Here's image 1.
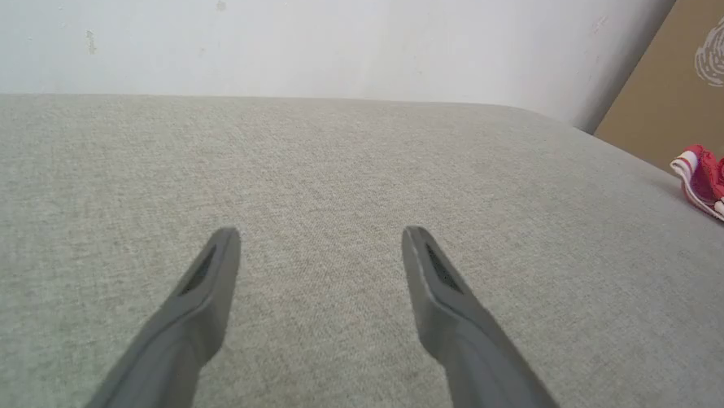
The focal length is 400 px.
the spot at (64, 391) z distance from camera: 85 millimetres
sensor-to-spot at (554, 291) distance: 171 millimetres
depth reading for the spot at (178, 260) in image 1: 127 millimetres
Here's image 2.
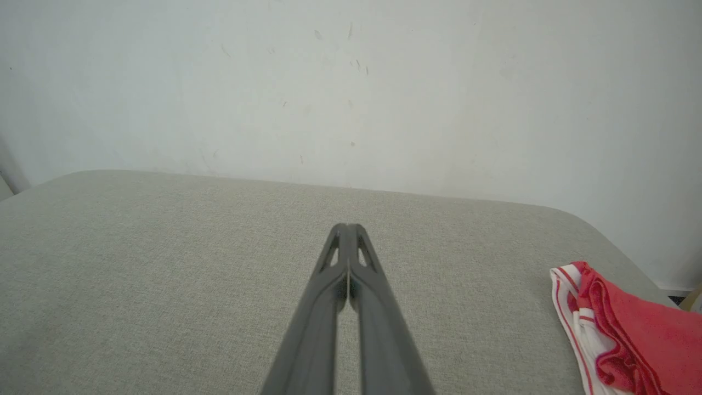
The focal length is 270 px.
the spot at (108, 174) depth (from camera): 582 millimetres
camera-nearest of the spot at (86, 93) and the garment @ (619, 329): The garment @ (619, 329)
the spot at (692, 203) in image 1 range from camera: 337 millimetres
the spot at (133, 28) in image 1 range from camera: 382 millimetres
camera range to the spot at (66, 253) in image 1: 117 millimetres
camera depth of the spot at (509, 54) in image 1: 686 millimetres
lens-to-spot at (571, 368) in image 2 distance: 218 millimetres
